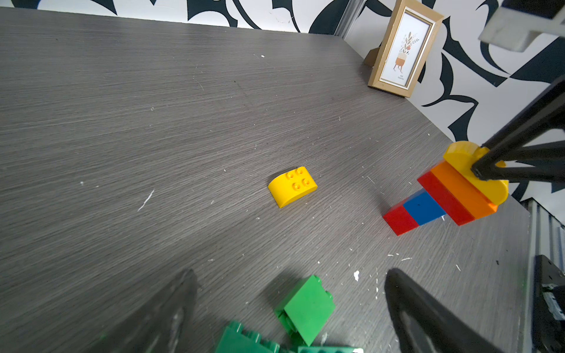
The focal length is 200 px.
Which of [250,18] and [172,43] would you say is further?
[250,18]

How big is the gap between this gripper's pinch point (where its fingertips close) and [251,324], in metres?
0.113

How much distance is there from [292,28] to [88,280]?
703mm

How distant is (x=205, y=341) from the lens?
15.7cm

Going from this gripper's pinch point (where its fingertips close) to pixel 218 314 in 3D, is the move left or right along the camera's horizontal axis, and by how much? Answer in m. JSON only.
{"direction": "left", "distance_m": 0.059}

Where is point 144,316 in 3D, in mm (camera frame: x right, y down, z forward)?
(-47, 45, 65)

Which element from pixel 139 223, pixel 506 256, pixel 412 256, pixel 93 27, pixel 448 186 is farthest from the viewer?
pixel 506 256

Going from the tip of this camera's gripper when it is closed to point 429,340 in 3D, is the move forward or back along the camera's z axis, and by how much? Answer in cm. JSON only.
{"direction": "back", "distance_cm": 2.4}

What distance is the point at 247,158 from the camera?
27.2cm

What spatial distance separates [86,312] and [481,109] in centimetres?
83.3

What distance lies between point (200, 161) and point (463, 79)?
2.364 ft

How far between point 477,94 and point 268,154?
636 millimetres

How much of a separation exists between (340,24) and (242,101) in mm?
630

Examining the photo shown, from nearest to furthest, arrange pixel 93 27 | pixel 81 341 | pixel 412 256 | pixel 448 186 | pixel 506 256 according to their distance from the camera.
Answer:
pixel 81 341 → pixel 448 186 → pixel 412 256 → pixel 93 27 → pixel 506 256

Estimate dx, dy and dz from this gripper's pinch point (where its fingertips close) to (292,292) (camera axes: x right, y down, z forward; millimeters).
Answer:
(5, 54, 84)

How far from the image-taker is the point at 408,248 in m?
0.282

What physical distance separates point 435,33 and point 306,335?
73.2 centimetres

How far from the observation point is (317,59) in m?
0.540

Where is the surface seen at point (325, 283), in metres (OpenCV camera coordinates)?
(0.041, 0.116, 0.215)

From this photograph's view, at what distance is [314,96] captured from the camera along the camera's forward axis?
0.427 m

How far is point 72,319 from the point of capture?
139mm

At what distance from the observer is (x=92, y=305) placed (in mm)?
146

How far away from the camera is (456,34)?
0.549 metres

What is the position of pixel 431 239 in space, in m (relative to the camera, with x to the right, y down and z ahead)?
(0.225, 0.103, 0.310)

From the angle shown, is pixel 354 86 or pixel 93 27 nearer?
pixel 93 27

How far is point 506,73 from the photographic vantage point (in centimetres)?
49.9
